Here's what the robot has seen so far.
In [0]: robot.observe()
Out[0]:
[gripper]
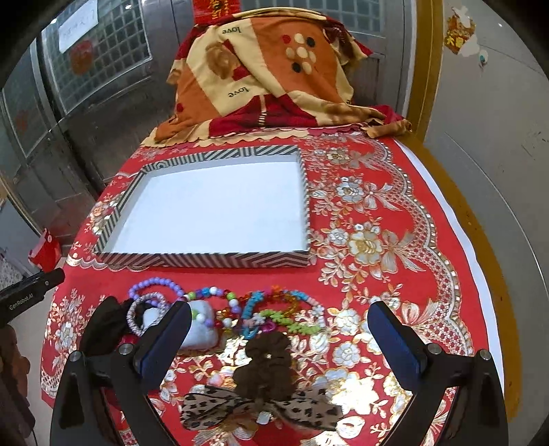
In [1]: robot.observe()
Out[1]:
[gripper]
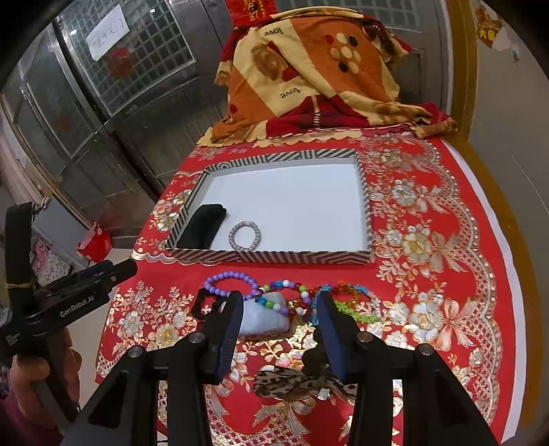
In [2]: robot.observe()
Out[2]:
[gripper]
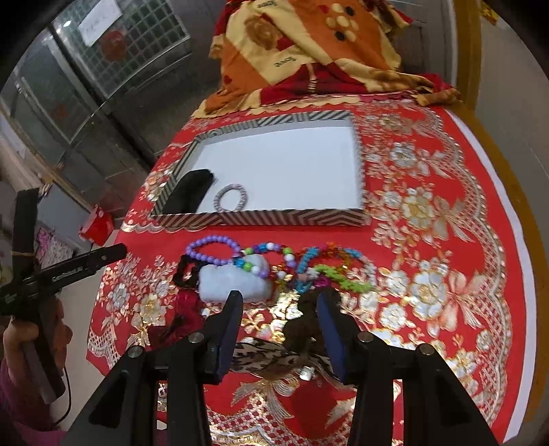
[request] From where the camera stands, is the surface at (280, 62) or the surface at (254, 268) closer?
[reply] surface at (254, 268)
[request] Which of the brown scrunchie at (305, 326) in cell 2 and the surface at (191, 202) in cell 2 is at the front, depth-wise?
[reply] brown scrunchie at (305, 326) in cell 2
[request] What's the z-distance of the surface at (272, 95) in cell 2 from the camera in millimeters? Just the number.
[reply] 444
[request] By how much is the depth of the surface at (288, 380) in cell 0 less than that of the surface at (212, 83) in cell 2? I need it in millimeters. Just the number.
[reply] 506
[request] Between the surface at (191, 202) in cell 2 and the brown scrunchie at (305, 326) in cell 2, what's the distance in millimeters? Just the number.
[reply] 259
